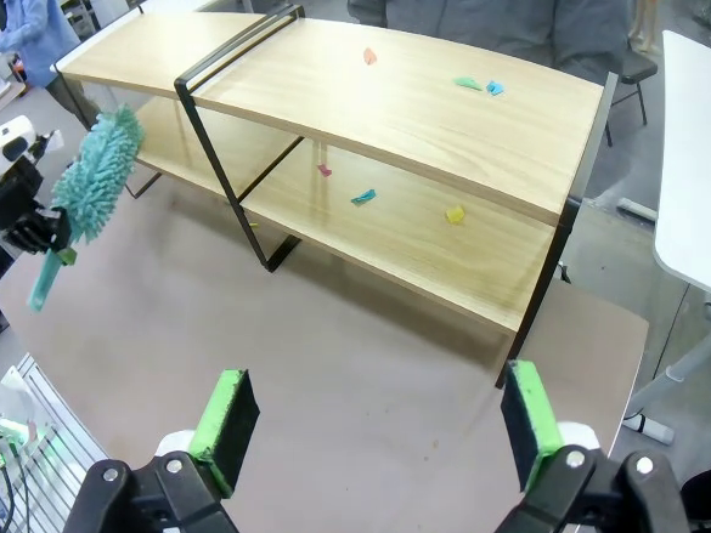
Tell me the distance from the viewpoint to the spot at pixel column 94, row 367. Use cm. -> I'd estimate 64.6 centimetres.
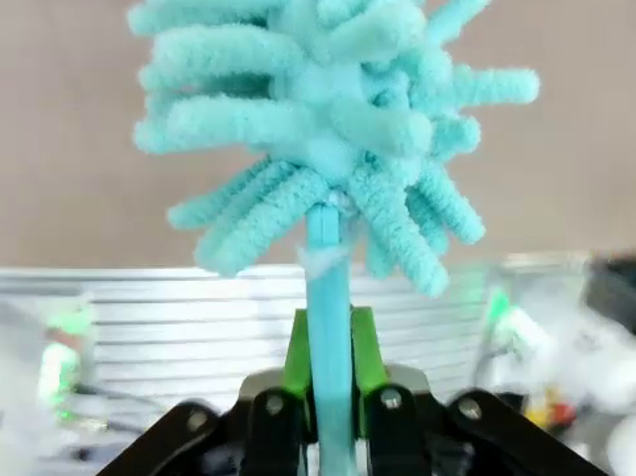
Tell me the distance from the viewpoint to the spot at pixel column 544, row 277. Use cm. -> I'd estimate 76.5 centimetres.
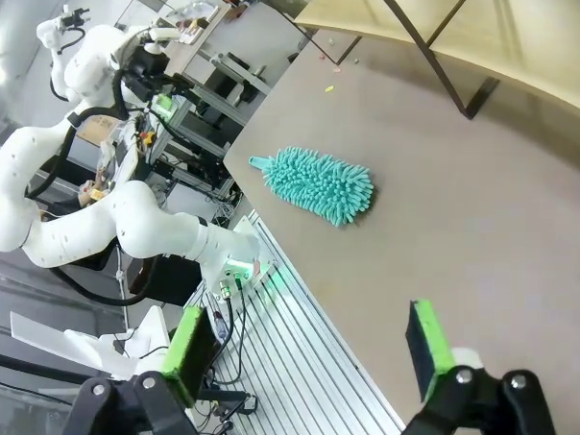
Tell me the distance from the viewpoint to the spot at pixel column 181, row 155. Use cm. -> I'd estimate 234.4 centimetres.
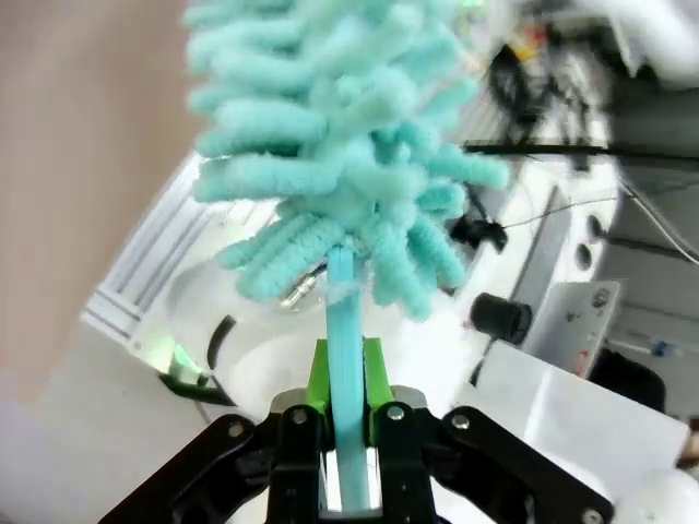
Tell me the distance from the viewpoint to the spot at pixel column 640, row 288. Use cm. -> I'd estimate 212.7 centimetres.
